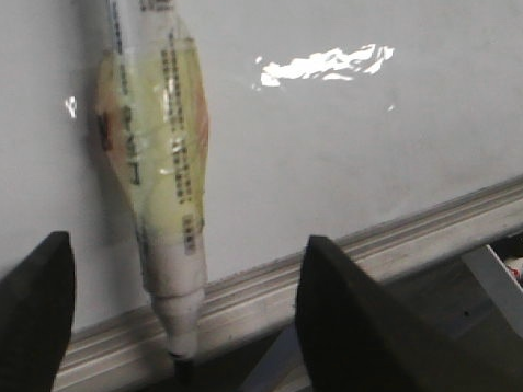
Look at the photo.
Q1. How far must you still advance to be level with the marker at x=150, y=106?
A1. Approximately 1.6 cm.

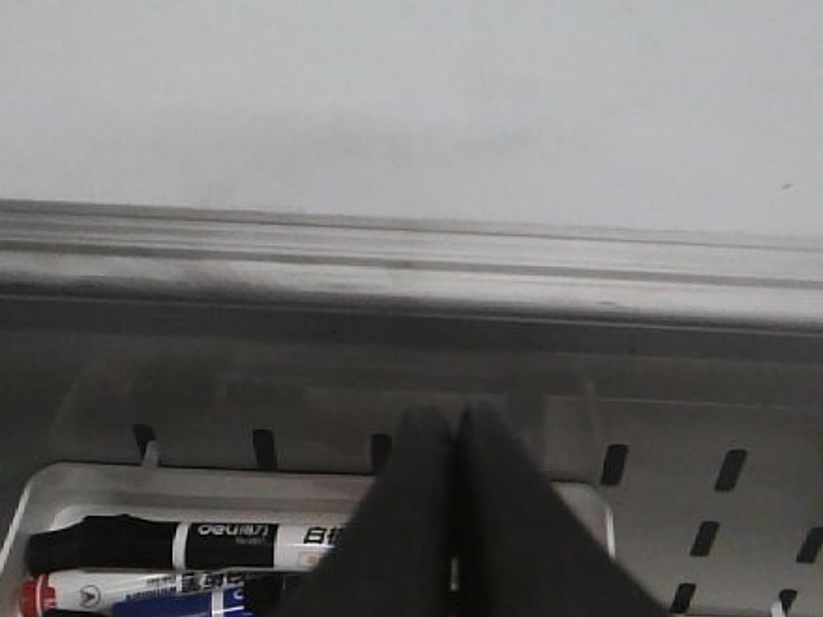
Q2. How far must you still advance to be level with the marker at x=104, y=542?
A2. Approximately 15.2 cm.

